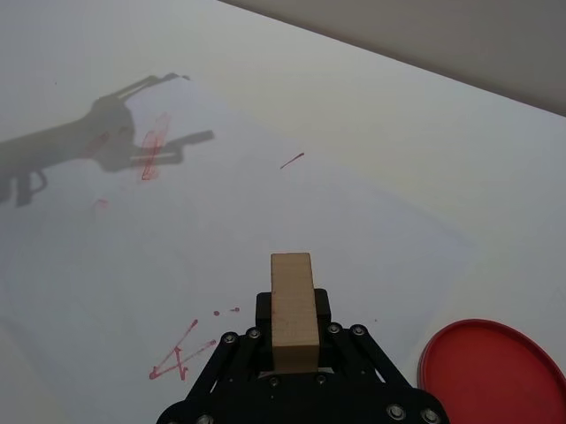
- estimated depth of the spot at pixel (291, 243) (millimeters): 212
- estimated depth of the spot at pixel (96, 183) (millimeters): 248
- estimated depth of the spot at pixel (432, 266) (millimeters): 203
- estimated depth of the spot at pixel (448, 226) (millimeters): 223
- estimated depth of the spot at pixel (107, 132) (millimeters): 281
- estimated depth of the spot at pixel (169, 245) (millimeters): 214
